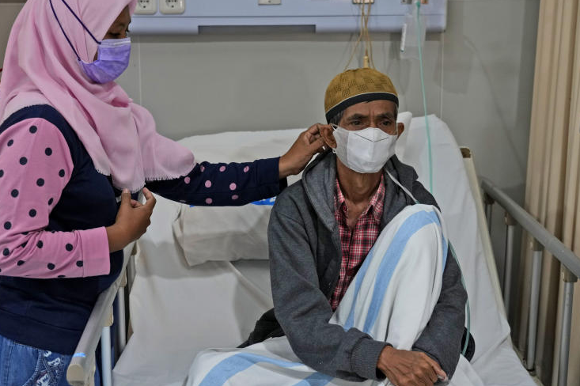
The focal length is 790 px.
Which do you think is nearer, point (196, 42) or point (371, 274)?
point (371, 274)

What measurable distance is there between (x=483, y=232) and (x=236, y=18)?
1.12m

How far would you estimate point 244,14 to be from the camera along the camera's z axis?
277 cm

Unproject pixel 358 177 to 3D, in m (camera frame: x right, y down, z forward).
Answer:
(0.18, -0.04, 2.05)

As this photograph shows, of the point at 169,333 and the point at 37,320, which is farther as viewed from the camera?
the point at 169,333

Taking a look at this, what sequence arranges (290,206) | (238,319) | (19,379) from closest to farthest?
1. (19,379)
2. (290,206)
3. (238,319)

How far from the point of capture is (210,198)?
2.14m

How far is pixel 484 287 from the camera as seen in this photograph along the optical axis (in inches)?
98.2

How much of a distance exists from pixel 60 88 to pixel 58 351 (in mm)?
566

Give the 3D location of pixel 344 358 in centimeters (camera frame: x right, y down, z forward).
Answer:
(12, 38, 181)

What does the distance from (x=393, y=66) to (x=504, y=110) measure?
45cm

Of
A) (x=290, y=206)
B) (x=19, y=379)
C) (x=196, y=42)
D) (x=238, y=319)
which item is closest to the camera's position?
(x=19, y=379)

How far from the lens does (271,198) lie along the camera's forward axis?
2385mm

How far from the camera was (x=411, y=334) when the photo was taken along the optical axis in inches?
72.0

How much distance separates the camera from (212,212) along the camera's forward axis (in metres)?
2.51

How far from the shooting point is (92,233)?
5.30 ft

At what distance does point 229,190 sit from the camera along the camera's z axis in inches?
84.2

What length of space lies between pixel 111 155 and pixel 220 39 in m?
1.19

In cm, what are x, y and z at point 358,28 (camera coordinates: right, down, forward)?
(24, -58, 282)

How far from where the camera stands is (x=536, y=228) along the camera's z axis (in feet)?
7.90

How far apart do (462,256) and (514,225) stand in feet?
1.45

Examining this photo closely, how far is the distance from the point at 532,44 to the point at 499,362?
125 cm

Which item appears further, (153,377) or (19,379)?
(153,377)
